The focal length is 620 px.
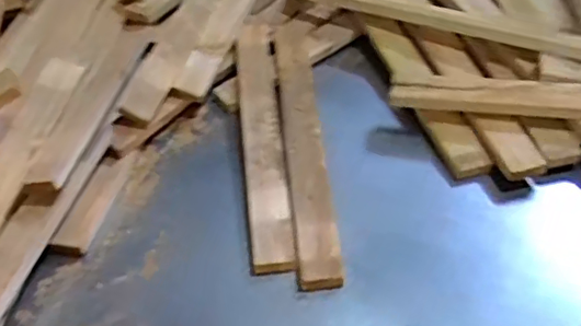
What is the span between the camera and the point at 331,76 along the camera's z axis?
1.033 meters

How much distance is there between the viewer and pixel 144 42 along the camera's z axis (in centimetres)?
103.4

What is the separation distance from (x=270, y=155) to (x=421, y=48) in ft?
1.113

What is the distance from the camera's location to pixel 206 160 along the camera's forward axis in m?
0.917

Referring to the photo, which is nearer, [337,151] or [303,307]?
[303,307]

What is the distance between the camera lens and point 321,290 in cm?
74.0

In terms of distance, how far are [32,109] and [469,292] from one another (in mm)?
648

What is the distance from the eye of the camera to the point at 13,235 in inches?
30.51

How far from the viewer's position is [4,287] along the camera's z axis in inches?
28.75

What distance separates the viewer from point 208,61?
100.7 centimetres

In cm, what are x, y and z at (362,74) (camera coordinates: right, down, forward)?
(12.1, -14.9, 105.0)

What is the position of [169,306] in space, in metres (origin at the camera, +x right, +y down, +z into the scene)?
(-0.142, 0.169, 0.730)

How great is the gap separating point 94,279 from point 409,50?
1.999 feet

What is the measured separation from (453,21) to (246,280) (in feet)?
1.812

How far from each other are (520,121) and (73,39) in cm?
71.5

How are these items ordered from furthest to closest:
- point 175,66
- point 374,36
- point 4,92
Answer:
point 374,36 > point 175,66 > point 4,92

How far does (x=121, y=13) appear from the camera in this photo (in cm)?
106.2

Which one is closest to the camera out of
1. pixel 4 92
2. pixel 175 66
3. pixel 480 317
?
pixel 480 317

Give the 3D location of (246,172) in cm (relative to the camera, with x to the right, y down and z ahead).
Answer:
(-6.3, 1.3, 88.0)

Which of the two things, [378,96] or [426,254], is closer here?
[426,254]

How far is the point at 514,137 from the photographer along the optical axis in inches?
34.54

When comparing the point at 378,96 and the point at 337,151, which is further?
the point at 378,96

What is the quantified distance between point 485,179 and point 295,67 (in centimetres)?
36.8
